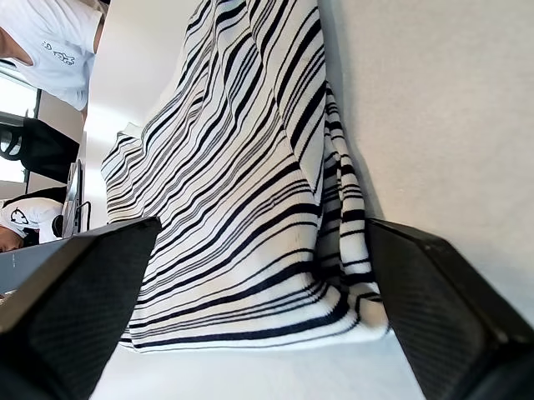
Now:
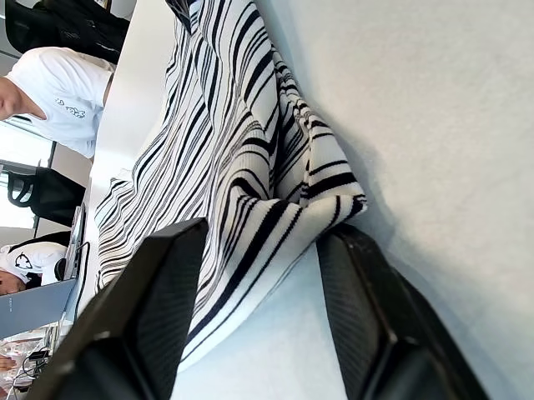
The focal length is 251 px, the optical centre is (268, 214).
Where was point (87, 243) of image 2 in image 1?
[87, 203]
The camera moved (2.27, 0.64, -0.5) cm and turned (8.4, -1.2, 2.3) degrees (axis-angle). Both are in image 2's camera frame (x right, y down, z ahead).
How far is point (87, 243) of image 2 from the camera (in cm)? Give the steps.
Same point in image 1: (87, 203)
Lens distortion: small
Without the rotation = (87, 203) rotated by (-8.4, 1.2, -2.3) degrees = (94, 247)
Shift in x = 94 - 87 = 7 px, too small to triangulate
Estimated depth ≈ 59.0 cm
